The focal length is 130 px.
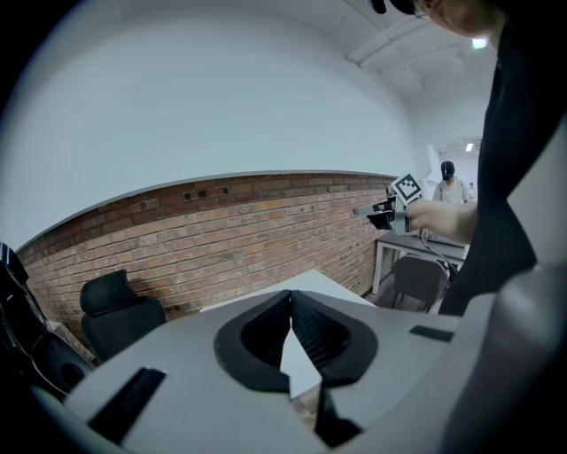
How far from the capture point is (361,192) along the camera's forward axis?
113.8cm

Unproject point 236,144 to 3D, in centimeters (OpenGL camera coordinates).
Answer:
(-21.8, 36.7, -51.7)

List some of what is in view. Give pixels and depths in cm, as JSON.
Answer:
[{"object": "table", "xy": [312, 282], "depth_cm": 82.6}]

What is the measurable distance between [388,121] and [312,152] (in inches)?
57.05

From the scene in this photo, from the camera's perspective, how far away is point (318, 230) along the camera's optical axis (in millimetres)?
958

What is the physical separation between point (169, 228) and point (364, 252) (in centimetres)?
161.4

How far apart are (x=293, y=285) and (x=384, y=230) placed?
4.418 ft

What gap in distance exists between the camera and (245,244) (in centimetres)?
74.1

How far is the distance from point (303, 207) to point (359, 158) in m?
0.603

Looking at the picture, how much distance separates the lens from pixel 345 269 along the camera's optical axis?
3.817 ft

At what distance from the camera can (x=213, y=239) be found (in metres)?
0.661

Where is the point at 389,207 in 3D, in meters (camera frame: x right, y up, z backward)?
(0.272, 0.052, -0.297)

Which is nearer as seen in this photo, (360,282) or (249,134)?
(249,134)

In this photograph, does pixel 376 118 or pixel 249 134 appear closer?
pixel 249 134

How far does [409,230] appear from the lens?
28.2 cm

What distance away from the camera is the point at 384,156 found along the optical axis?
1.073m

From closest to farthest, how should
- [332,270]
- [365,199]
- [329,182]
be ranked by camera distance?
[329,182], [332,270], [365,199]

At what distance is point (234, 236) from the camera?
70.7 cm
